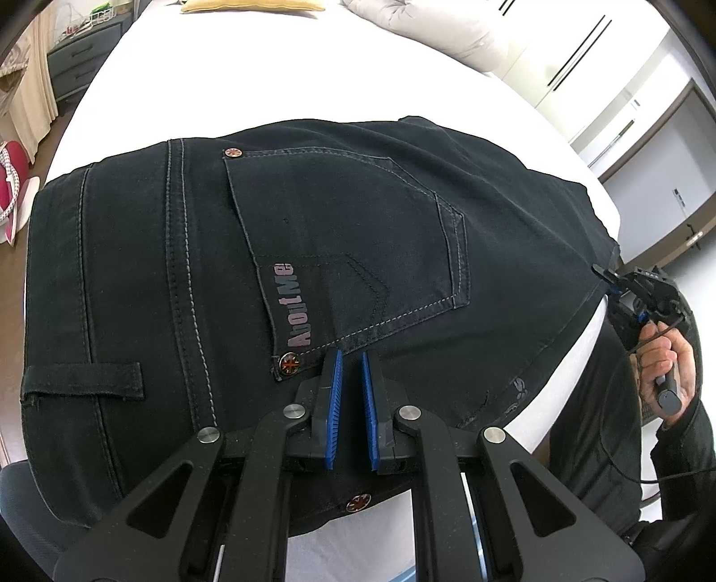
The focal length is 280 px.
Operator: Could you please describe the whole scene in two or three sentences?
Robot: A dark denim garment with a stitched pocket and metal buttons is laid out on a white bed, with the two blue-tipped jaws of a gripper in front of it. On the right, a person's hand is holding another black device that is at the edge of the garment. White cabinets, a pale pillow and a dark set of drawers can be seen in the background.
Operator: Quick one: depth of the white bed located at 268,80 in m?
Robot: ~0.271 m
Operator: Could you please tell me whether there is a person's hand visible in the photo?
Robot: Yes, a person's hand is visible on the right.
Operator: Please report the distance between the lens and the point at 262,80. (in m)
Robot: ~0.268 m
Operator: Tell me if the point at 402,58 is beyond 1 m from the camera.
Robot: nope
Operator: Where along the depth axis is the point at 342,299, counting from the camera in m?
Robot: ~0.141 m
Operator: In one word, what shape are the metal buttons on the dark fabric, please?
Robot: Round
